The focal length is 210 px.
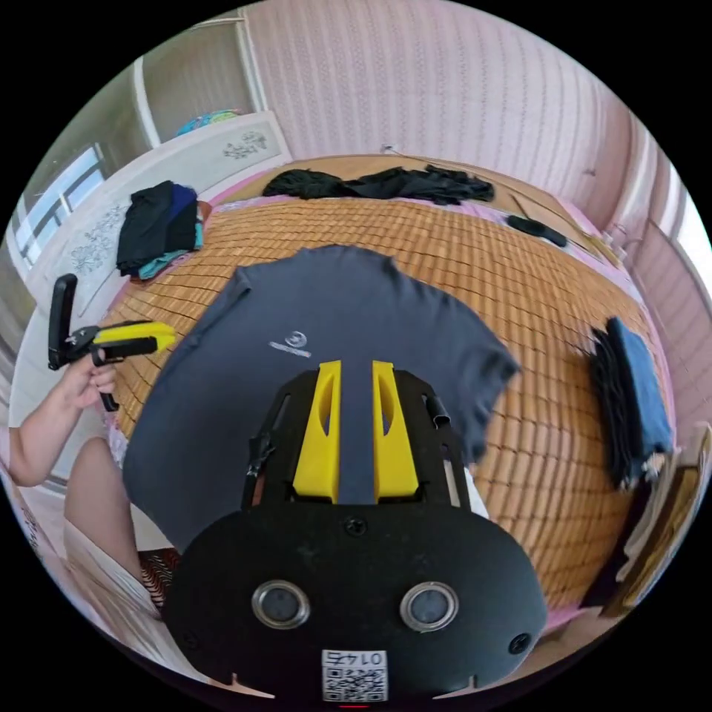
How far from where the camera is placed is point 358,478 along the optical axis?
186 millimetres

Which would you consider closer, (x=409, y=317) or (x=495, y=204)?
(x=409, y=317)

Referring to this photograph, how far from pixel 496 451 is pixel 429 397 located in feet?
0.56

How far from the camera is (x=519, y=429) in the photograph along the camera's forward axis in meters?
0.19

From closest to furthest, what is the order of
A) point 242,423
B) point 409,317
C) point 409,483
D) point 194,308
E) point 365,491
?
point 409,483
point 365,491
point 242,423
point 409,317
point 194,308

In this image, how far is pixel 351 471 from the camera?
19.0cm

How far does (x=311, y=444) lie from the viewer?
71 mm

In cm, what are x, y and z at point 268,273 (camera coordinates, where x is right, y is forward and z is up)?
(-16.3, 36.0, 17.1)

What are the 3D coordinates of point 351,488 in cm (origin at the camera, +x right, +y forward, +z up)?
(-0.1, 18.2, -12.1)

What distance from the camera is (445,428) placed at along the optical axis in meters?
0.08

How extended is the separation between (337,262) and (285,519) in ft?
1.23

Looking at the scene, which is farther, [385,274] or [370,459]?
[385,274]

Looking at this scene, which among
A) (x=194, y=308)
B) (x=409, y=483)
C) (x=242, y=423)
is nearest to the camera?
(x=409, y=483)

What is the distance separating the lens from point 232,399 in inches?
9.45

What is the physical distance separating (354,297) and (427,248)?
0.19 meters

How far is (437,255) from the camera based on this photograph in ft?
1.11

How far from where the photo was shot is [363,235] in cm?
38.9

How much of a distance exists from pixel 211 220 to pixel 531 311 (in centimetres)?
109.6

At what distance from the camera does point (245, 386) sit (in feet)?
0.81

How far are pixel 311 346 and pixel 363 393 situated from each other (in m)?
0.09

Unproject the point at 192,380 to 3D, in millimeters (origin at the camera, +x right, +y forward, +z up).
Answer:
(-242, 260, -26)

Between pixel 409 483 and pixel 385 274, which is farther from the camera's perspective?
pixel 385 274

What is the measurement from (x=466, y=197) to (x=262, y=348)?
0.73 meters
